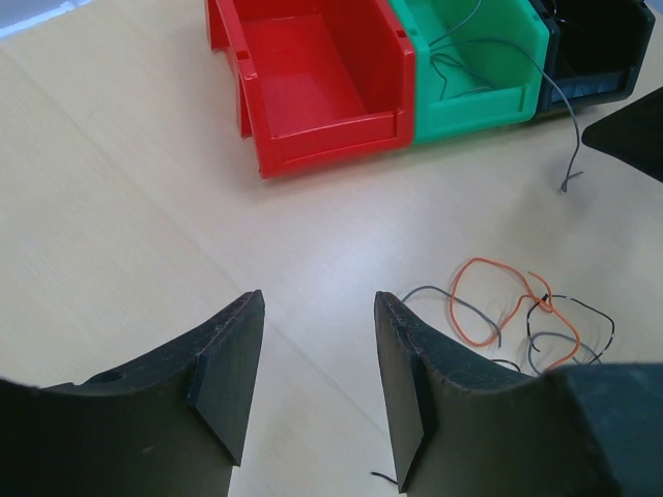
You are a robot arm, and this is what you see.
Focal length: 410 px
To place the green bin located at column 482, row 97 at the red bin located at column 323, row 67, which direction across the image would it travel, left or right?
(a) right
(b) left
(b) left

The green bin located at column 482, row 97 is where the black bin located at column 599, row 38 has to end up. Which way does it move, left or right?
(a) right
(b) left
(b) left

